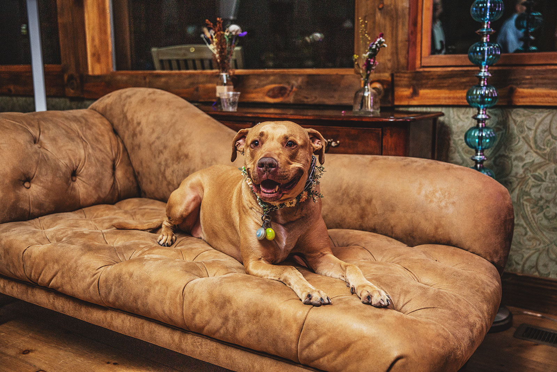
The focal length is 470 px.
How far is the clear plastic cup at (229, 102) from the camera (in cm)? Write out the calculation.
Endpoints: (219, 93), (240, 93)
True size ≈ 16.0 cm
Size in pixels = 240 - 219 = 21 px
Distance from the camera = focal length * true size / size in pixels = 470 * 16.0 / 21 = 358.1 cm
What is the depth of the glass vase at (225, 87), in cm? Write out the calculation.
Endpoints: (220, 72), (220, 104)
True size ≈ 24.3 cm
Size in pixels = 104 - 72 = 32 px
Distance from the camera = focal length * true size / size in pixels = 470 * 24.3 / 32 = 356.9 cm
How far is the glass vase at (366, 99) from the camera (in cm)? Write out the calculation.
Endpoints: (368, 80), (368, 114)
True size ≈ 22.0 cm
Size in pixels = 114 - 80 = 34 px
Distance from the camera = focal length * true size / size in pixels = 470 * 22.0 / 34 = 304.1 cm
